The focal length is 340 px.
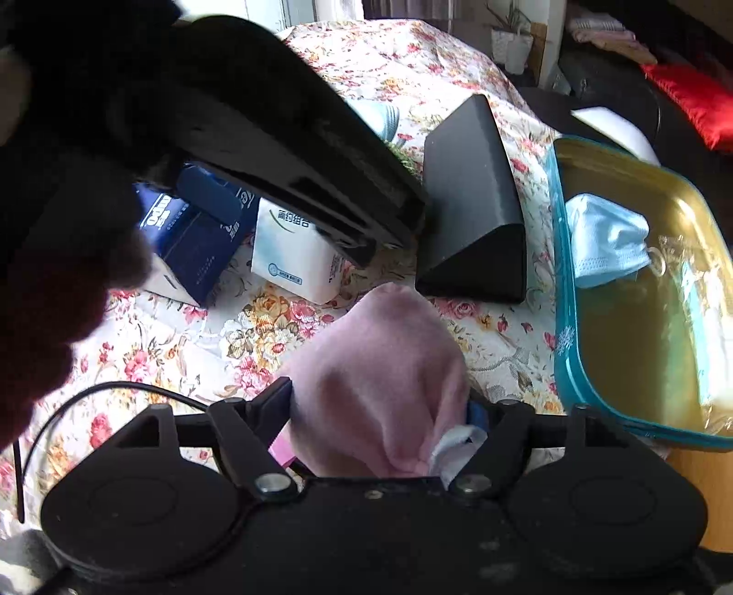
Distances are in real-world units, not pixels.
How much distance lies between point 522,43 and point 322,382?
43.08 inches

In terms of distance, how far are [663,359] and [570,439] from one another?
19.4cm

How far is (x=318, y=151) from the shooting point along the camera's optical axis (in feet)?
0.22

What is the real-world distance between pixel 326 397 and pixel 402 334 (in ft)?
0.11

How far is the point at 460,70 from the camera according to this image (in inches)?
16.23

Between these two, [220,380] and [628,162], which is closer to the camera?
[220,380]

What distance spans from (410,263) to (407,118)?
20.0 cm

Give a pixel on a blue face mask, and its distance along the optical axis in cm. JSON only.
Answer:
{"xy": [605, 238], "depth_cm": 18.6}

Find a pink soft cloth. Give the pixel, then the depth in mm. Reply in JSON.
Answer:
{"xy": [380, 366], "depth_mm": 114}

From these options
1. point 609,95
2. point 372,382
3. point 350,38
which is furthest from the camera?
point 609,95

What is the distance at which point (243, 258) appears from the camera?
0.22 m

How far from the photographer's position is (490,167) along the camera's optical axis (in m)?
0.17

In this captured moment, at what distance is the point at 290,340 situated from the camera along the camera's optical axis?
18.3 centimetres

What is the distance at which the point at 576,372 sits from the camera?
149 mm

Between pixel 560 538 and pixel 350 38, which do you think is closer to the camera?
pixel 560 538

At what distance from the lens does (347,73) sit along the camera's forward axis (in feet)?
1.36

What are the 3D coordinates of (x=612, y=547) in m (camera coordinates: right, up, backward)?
(0.037, -0.038, -0.032)

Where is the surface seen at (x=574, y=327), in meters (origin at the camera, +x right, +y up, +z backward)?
(0.106, -0.014, -0.159)

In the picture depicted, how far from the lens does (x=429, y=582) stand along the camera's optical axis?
0.112 feet
